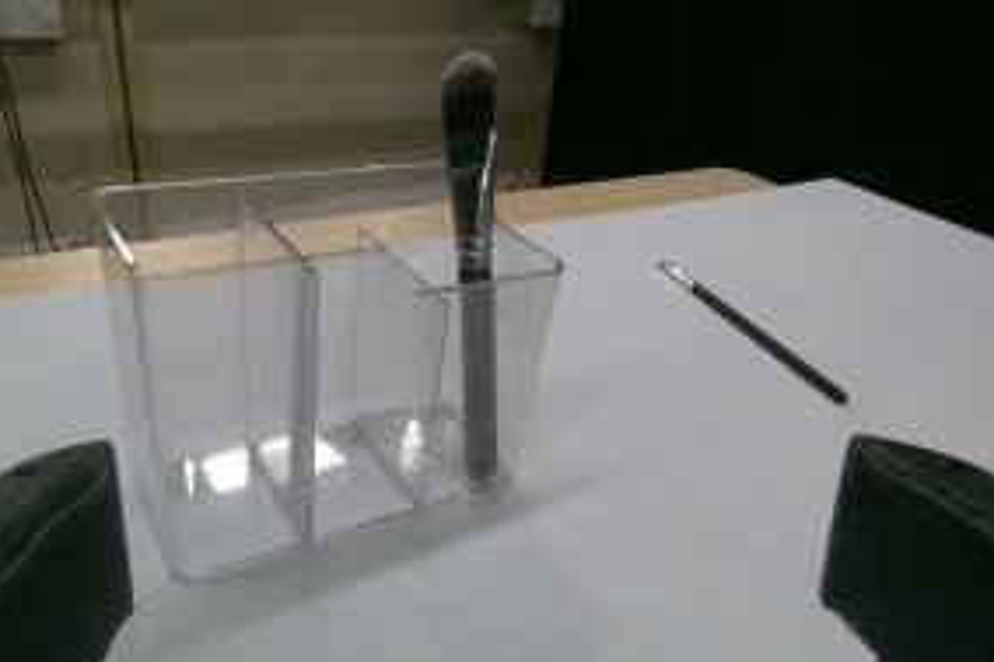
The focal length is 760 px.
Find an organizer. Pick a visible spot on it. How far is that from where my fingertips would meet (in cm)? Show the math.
Where the fingertips would meet: pixel (465, 470), depth ≈ 11.4 cm
Organizer: pixel (313, 352), depth ≈ 20.1 cm
Forward = object depth - fingertip depth = 20.1 - 11.4 = 8.7 cm
Right of the fingertips ≈ -3.3 cm
Down from the fingertips ≈ -2.6 cm
Distance = √(forward² + right² + down²) = √(8.7² + (-3.3)² + (-2.6)²) = 9.7 cm
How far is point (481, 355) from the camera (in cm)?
23.3
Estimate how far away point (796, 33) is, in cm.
117.9
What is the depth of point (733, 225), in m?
0.525
